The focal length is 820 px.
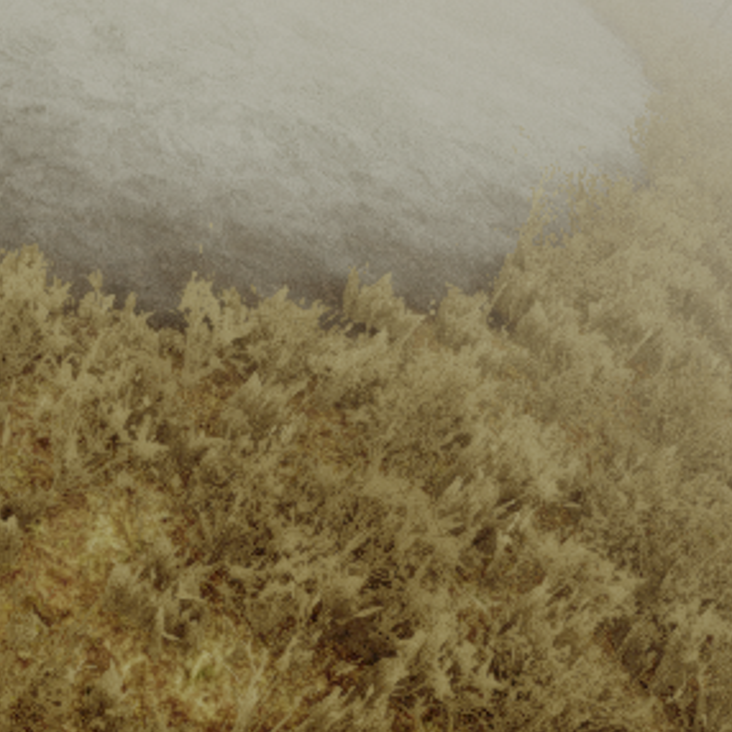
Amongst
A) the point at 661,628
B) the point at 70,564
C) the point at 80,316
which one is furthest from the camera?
the point at 661,628

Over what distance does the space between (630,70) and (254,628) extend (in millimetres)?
14639

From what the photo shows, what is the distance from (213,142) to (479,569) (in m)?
3.71

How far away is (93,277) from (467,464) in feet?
6.99

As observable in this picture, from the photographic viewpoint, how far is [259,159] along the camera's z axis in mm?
6205

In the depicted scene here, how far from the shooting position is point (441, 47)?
11.3 metres

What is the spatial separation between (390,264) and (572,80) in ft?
28.1

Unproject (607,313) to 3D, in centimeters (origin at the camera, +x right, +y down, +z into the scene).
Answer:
(173, -43, 613)

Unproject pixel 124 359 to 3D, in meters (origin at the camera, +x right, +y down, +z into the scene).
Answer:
(-0.98, -0.04, 3.28)

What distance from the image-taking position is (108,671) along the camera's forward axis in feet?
9.16

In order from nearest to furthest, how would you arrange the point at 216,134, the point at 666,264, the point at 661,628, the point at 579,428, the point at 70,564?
1. the point at 70,564
2. the point at 661,628
3. the point at 579,428
4. the point at 216,134
5. the point at 666,264

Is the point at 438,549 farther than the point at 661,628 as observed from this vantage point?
No

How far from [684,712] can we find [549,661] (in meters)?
0.69

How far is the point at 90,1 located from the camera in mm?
7171

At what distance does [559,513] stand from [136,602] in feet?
8.02

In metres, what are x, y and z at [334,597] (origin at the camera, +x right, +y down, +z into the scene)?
(-0.13, 0.78, 3.16)

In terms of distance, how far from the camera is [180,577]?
3.15 m

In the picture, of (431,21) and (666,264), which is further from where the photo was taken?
(431,21)

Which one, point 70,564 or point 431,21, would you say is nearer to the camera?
point 70,564

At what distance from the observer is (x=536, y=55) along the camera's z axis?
1325cm

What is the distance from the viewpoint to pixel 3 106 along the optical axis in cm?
516

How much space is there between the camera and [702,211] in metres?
8.29

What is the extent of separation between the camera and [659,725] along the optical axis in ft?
13.2
